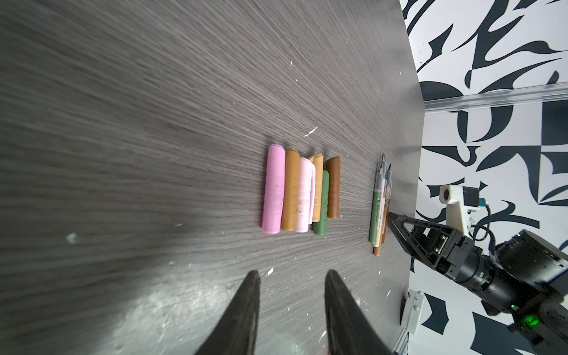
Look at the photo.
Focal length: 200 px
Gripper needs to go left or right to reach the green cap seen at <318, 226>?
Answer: right
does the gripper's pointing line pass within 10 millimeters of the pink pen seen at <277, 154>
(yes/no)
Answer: No.
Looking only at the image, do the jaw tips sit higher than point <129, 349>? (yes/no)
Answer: Yes.
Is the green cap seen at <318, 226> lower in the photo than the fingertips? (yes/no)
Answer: No.
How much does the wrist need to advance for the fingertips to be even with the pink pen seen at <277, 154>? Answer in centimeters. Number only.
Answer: 6.9
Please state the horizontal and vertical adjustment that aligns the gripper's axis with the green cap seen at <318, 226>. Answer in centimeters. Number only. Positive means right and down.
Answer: 2.8, 4.2
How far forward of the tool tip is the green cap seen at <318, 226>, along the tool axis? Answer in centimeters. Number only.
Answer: 8.5
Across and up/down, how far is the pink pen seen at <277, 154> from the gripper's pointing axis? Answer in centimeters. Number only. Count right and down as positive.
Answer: -0.8, -3.4
